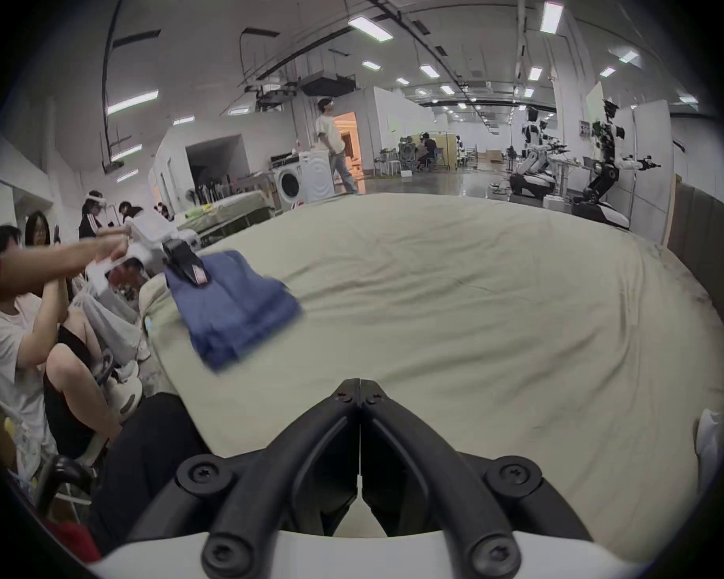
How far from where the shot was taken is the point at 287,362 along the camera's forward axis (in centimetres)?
24.6

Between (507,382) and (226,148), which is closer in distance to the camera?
(507,382)

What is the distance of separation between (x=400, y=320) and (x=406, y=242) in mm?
270

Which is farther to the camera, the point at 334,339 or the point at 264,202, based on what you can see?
the point at 264,202

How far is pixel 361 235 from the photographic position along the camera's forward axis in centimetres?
58.2

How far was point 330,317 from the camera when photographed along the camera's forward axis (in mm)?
306

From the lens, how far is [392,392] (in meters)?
0.20

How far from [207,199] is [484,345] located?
6.76 metres

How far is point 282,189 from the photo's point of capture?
2.80 m

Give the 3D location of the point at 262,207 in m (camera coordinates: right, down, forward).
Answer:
(-0.849, -0.698, 1.718)

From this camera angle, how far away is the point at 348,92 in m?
5.47

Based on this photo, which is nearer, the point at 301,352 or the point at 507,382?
the point at 507,382

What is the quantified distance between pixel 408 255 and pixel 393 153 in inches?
273.95

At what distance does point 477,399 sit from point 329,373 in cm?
15.3

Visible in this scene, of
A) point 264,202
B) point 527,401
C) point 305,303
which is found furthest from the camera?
point 264,202

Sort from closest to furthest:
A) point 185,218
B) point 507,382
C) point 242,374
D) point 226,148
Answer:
point 507,382
point 242,374
point 185,218
point 226,148

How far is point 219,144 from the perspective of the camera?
16.768 ft

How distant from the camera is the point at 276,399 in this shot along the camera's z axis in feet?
0.67

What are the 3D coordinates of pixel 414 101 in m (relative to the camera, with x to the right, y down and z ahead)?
(1.820, -6.498, 5.843)

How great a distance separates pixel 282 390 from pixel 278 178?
3.17 meters

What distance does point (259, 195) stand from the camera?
1.66m

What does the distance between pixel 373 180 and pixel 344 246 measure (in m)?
5.84

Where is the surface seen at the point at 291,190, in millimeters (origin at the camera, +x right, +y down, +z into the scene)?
(-955, -1333, 2756)
